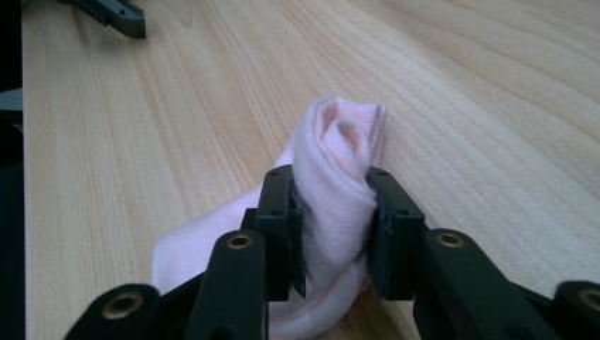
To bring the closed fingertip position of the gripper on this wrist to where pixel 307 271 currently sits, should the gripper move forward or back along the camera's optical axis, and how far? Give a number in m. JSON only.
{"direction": "back", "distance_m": 0.028}

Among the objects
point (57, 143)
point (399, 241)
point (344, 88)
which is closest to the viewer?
point (399, 241)

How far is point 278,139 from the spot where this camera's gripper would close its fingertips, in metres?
0.040

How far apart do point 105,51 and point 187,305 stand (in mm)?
218

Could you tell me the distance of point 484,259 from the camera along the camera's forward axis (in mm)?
58

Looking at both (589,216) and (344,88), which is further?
(344,88)

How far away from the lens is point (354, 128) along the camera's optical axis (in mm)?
101

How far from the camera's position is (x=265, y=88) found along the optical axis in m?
0.157

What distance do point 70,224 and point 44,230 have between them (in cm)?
1.6

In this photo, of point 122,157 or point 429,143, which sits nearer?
point 429,143

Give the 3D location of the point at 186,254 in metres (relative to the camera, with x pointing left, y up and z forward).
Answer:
(0.035, -0.026, 0.095)

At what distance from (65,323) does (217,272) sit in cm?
11.7

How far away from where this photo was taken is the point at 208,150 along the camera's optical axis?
149mm

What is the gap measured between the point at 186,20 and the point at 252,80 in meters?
0.084

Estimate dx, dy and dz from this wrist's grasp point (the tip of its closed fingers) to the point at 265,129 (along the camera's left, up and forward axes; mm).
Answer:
(25, 26, 33)

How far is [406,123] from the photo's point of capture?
12.8 cm

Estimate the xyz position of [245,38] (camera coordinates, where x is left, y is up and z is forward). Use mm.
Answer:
(32, 76, 179)

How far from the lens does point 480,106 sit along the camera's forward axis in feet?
0.402

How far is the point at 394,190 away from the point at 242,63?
0.125 m

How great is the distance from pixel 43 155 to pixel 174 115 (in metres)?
0.088

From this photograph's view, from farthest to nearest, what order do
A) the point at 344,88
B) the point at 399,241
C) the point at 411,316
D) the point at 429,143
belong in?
the point at 344,88
the point at 429,143
the point at 411,316
the point at 399,241

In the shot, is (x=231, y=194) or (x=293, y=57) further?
(x=293, y=57)

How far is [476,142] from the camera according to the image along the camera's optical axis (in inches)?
4.59

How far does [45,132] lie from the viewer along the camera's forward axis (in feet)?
0.622

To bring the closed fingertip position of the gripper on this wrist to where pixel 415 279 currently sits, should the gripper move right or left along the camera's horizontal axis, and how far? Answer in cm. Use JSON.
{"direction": "right", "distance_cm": 1.8}

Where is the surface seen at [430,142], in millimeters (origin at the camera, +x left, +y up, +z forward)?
(-52, 11, 121)

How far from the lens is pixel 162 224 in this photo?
0.451ft
